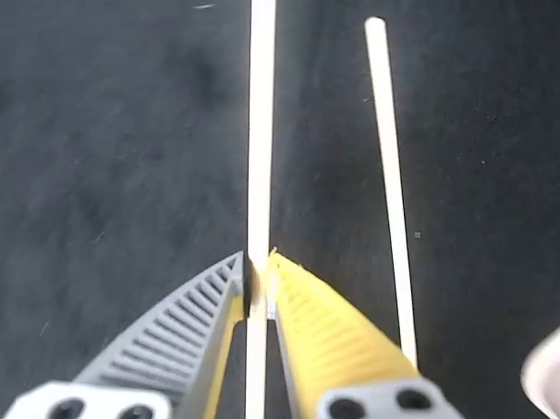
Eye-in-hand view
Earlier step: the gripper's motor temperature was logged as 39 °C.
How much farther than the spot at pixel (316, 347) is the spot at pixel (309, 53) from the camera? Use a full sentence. From the camera, the spot at pixel (309, 53) is more distant than the spot at pixel (316, 347) by 6.2 centimetres.
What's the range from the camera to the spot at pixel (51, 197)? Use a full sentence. The camera depth at the spot at pixel (51, 197) is 17.3 centimetres.
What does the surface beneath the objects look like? It is a dark, nearly black surface with a few small light specks.
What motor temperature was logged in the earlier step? 39 °C
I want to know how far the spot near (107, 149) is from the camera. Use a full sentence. Along the camera's viewing axis, the spot near (107, 149) is 16.8 centimetres out.
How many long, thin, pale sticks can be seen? There are two long, thin, pale sticks.
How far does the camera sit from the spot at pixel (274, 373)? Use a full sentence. In this image, the depth of the spot at pixel (274, 373) is roughly 18.7 centimetres.
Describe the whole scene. A gripper with one grey and one yellow ribbed finger is closed around a long pale stick over a dark surface. Another pale stick lies to the right. Part of a rounded, whitish object shows at the right edge.
